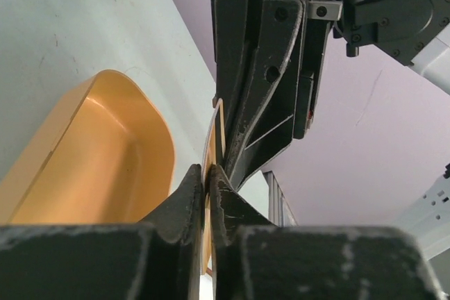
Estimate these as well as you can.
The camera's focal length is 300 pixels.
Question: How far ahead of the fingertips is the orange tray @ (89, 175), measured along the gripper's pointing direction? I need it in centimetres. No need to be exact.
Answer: Approx. 4 cm

